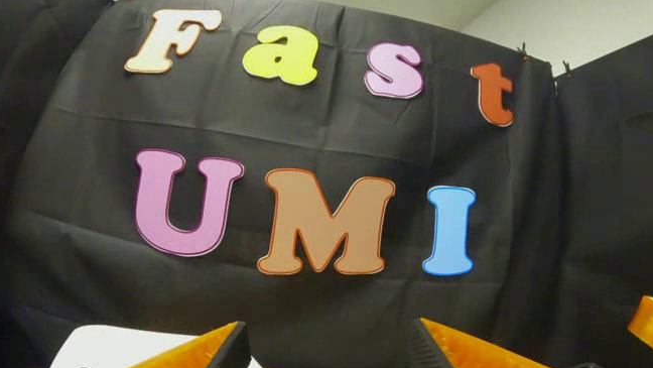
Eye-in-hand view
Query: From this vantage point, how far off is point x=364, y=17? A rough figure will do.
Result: 0.95 m.
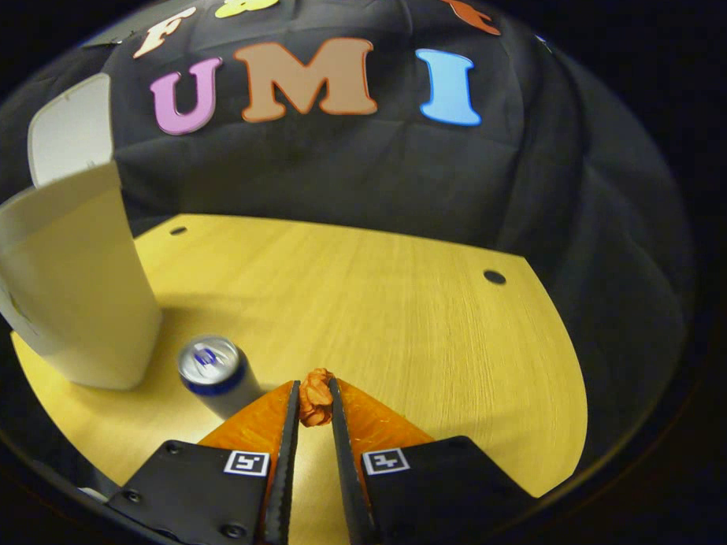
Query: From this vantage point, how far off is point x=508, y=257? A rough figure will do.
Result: 0.62 m.
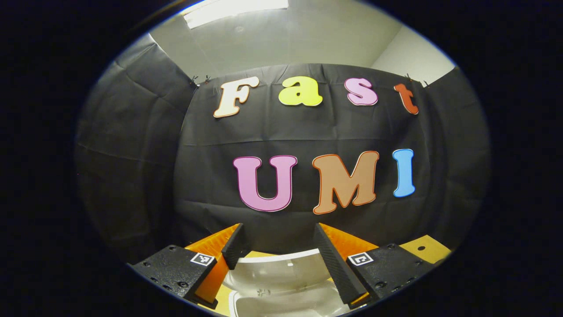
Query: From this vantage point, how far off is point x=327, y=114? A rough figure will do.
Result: 0.60 m.
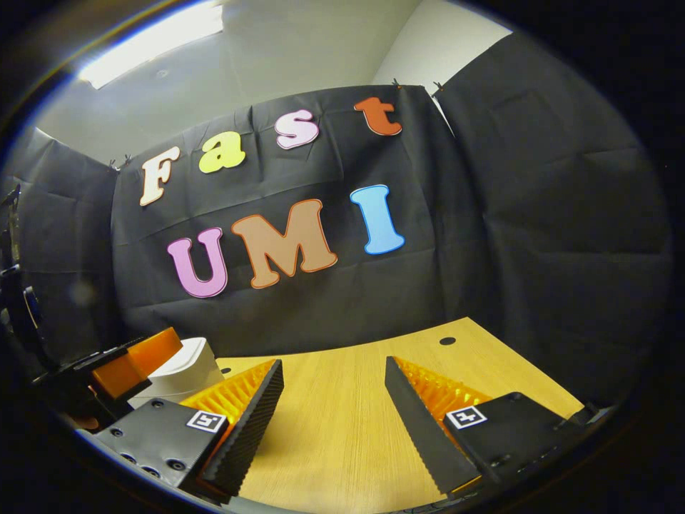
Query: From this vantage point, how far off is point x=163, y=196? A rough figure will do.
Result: 0.85 m.
